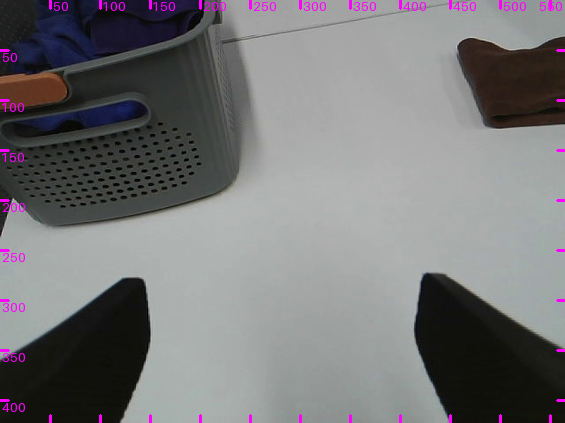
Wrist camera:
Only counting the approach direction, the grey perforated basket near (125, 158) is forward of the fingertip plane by twenty-nine centimetres.
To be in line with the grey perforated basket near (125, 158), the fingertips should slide fourteen centimetres left.
